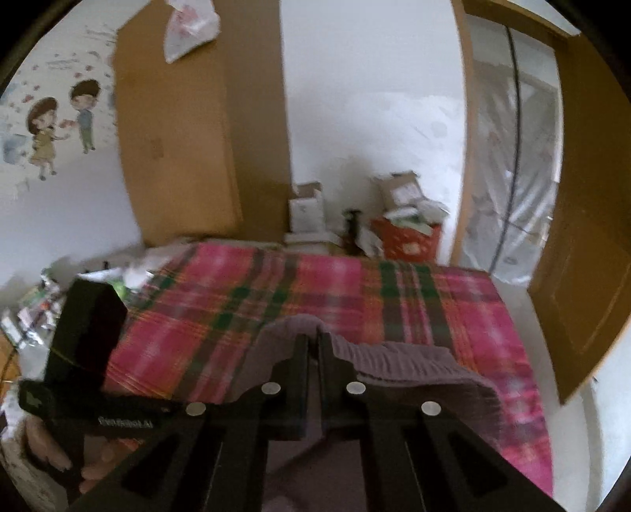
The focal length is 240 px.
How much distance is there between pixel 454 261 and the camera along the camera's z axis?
49.22 inches

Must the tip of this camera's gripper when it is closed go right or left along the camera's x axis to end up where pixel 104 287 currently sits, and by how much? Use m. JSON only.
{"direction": "left", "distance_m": 0.149}

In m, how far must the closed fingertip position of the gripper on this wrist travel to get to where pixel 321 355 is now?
0.025

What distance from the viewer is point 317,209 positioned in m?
1.259

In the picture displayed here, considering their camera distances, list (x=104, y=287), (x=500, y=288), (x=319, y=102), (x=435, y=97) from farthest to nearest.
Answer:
(x=500, y=288) → (x=319, y=102) → (x=435, y=97) → (x=104, y=287)

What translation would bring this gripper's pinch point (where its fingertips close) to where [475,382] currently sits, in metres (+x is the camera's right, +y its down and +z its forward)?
(0.123, 0.045, 0.012)

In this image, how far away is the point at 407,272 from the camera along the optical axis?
454 millimetres

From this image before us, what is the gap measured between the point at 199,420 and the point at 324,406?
43mm

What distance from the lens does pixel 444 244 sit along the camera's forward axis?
1.216 meters

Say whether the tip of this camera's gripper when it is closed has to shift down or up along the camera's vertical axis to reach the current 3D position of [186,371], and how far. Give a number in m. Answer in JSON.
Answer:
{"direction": "down", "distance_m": 0.100}

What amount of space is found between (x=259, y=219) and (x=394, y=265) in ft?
2.470

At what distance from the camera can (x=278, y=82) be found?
95.0 cm

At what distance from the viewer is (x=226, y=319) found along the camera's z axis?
383 millimetres

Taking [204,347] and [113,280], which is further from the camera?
[113,280]

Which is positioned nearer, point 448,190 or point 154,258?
point 154,258

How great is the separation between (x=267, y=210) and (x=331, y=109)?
630 mm

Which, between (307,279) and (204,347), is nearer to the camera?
(204,347)

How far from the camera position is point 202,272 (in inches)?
19.89

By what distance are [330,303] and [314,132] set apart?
1.095 m

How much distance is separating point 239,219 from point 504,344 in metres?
0.940

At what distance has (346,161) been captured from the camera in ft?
3.844

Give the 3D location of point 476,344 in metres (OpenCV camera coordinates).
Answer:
(0.245, 0.102, 0.293)

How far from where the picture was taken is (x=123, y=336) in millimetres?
344

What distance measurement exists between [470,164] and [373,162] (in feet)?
1.687

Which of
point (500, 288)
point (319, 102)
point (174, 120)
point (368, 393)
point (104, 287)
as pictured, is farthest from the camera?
point (500, 288)

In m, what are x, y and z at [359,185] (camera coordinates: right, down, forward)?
(0.250, -0.485, 1.220)

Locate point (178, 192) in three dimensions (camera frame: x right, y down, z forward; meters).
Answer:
(-0.598, -0.373, 0.918)
